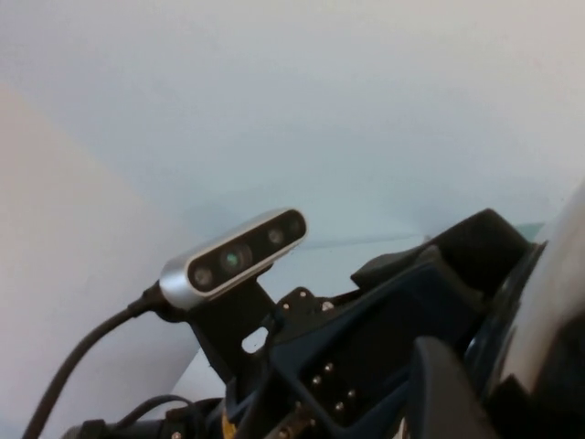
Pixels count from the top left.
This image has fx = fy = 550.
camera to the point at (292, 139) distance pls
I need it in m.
0.781 m from the camera.
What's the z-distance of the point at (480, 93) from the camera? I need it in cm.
That's 53.9 cm.
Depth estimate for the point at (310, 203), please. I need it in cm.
About 91.5 cm.
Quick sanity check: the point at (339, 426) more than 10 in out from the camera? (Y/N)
N
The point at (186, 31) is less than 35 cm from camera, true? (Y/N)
N
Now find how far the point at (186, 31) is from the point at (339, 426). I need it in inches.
~24.2 in
